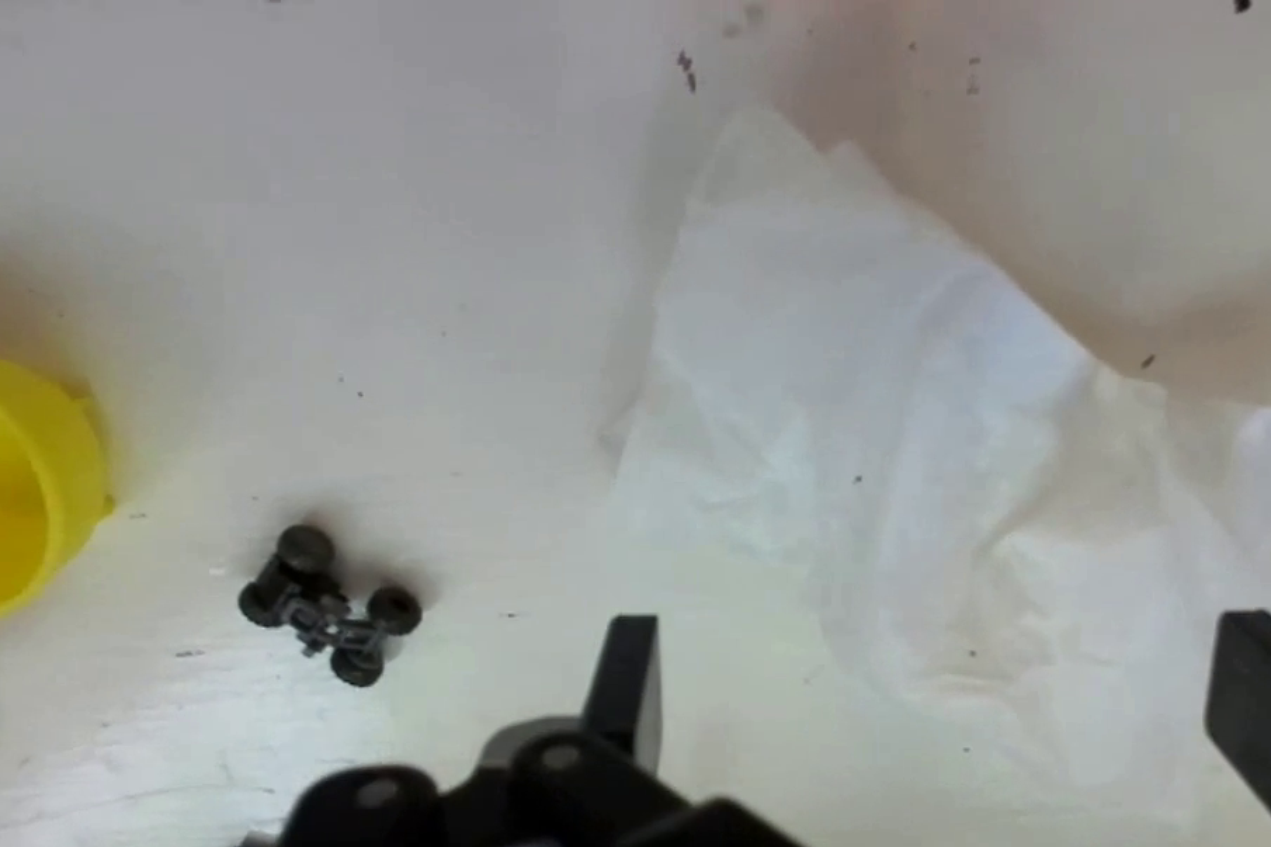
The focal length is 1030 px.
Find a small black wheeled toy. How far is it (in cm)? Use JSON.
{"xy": [326, 604], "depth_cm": 25.2}
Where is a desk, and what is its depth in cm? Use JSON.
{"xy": [431, 253], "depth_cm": 23.5}
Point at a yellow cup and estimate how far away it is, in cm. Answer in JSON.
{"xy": [55, 479], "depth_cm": 22.1}
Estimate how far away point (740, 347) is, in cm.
24.0
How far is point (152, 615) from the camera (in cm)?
27.1
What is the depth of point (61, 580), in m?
0.267
